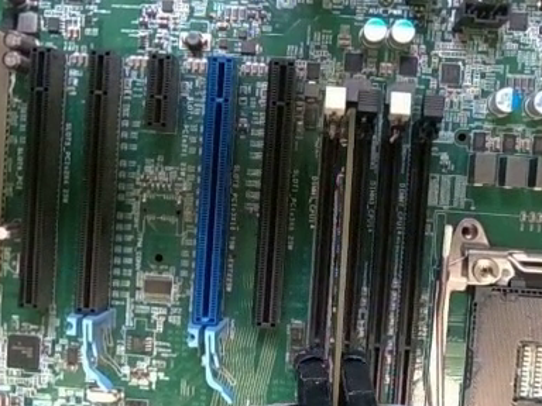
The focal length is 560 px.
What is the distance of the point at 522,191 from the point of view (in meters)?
0.188

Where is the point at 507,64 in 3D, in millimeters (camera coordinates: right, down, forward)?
(81, -48, 189)

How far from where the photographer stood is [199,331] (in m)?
0.181

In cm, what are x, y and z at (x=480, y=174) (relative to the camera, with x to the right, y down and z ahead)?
(7.0, -1.0, 18.5)

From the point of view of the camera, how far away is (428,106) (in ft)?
0.567

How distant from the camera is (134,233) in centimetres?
19.8

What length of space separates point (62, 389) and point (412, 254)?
0.439 feet

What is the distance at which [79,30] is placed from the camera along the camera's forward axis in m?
0.198

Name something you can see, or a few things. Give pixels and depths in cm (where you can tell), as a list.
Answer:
- open processor socket (541, 350): 18.7 cm
- ram (342, 238)

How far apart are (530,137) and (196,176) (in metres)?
0.116

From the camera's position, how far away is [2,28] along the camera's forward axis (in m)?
0.198

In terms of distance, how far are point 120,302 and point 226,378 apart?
46 millimetres

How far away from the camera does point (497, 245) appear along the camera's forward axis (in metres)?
0.189

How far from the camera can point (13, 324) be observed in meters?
0.201

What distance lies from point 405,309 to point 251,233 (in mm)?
59
